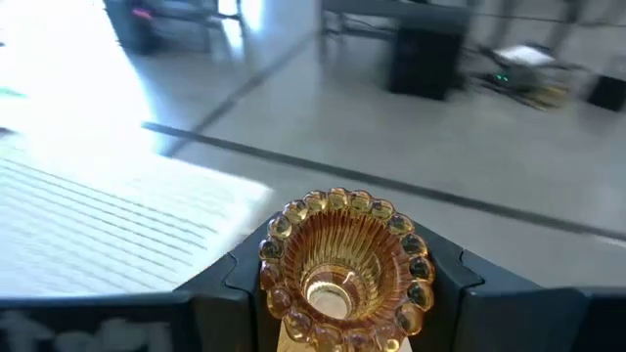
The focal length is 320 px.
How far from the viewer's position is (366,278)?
3.44 inches

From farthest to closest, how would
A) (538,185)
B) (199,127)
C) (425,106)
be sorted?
(425,106) → (199,127) → (538,185)

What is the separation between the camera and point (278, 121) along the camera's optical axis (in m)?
2.277

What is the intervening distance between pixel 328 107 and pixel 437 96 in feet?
2.970

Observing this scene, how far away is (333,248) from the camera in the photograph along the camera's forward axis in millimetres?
92

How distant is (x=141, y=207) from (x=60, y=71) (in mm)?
3625

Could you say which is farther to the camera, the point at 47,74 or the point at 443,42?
the point at 47,74

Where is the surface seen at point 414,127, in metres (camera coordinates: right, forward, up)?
(0.727, 2.218, 0.324)

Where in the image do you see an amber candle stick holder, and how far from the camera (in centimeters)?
[344, 269], 9.2 centimeters

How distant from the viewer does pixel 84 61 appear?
3.141m

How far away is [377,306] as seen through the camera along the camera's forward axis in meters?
0.078

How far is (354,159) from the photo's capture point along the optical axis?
194.6 centimetres

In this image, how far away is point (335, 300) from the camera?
0.292ft

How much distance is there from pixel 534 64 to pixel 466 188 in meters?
1.661

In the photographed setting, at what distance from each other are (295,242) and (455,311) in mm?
40

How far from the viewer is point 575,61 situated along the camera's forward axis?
271.2 cm

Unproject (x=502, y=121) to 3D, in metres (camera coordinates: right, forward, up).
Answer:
(1.366, 2.244, 0.371)

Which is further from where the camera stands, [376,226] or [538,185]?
[538,185]
